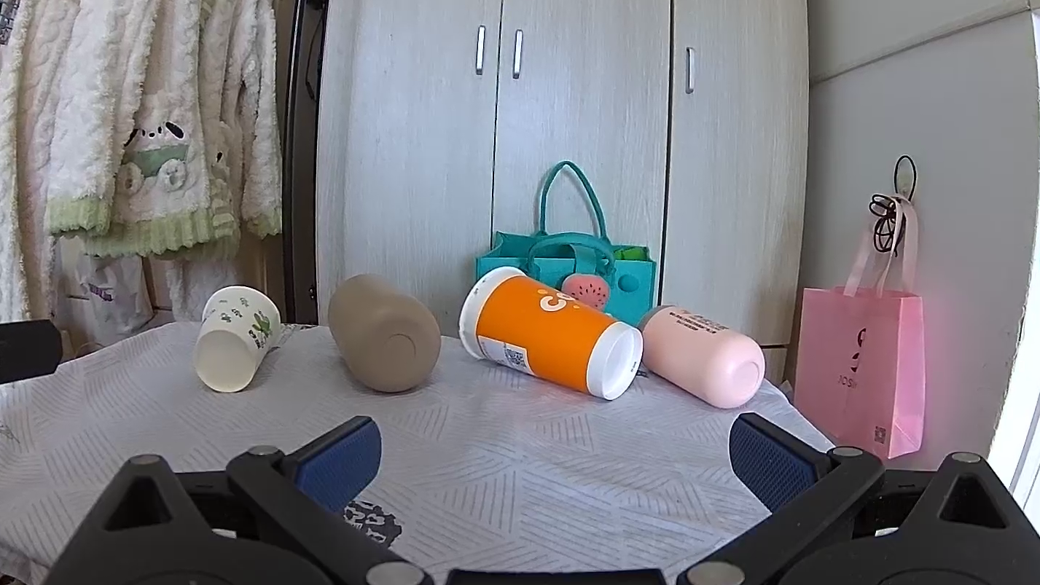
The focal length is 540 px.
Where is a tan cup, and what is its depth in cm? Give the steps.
Location: (386, 336)
Edges: (354, 377), (405, 295)
Span in pixels = sqrt((405 - 354)**2 + (377 - 295)**2) = 97 px
Actual span ~ 7.2 cm
Depth = focal length * actual span / span in pixels = 540 * 7.2 / 97 = 40.1 cm
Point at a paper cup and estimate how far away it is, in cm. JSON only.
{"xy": [240, 320], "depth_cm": 36.7}
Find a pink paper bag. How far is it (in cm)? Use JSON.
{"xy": [860, 382], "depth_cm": 81.3}
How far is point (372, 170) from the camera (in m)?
0.989
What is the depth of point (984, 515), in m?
0.061
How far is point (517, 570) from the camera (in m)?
0.210
